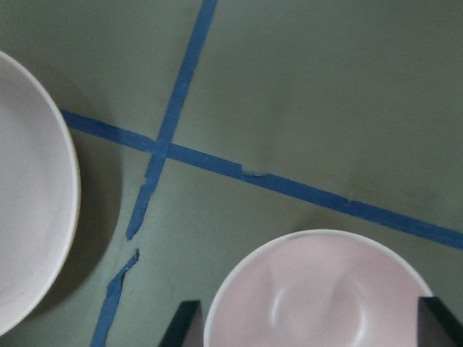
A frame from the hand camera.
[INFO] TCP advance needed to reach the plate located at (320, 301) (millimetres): 84
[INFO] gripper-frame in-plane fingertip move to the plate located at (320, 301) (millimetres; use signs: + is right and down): 13, 33
